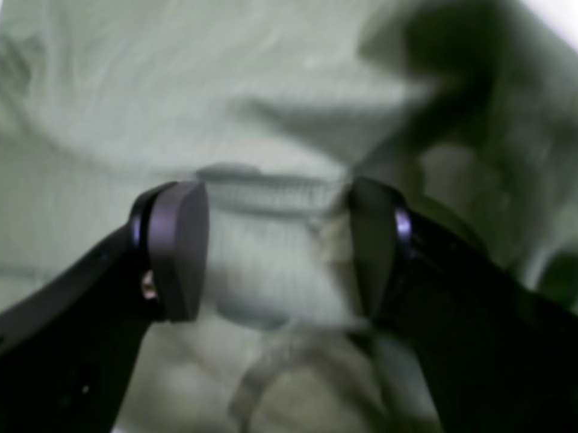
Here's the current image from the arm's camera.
Input: Based on this photo, what's the distance between point <382, 163> and point <199, 135>?
(A) 0.139 m
(B) 0.066 m
(C) 0.292 m
(D) 0.031 m
Output: B
Input: What distance is point <79, 276> from the camera at?
(A) 0.044 m
(B) 0.067 m
Output: B
Input: Please identify which of point <382, 163> and point <163, 253> is nearest the camera.
(A) point <163, 253>
(B) point <382, 163>
Output: A
Input: Looking at this photo, is point <87, 275> or point <384, 155> farther from where the picture was taken?
(A) point <87, 275>
(B) point <384, 155>
Output: B
Input: Say the depth of point <205, 162>.
(A) 0.120 m
(B) 0.563 m
(C) 0.259 m
Output: A
